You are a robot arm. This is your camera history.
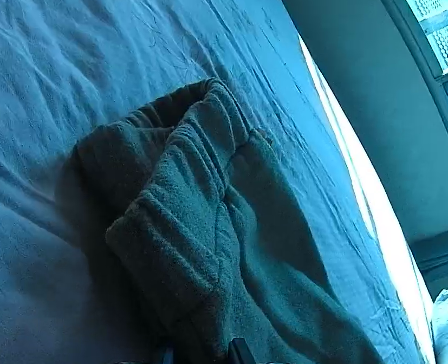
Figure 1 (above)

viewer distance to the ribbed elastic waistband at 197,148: 18.5cm
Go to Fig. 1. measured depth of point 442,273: 185.0cm
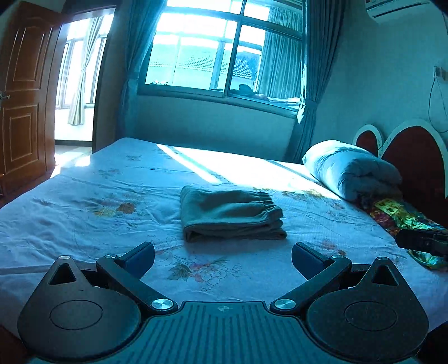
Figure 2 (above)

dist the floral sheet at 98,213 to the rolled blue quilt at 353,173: 114.8cm
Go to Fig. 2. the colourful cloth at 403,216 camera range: 73.3cm
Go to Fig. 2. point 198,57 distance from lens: 177.9cm
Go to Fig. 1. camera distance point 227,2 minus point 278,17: -44.0cm
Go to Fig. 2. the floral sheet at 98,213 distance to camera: 52.8cm
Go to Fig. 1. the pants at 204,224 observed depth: 16.7cm
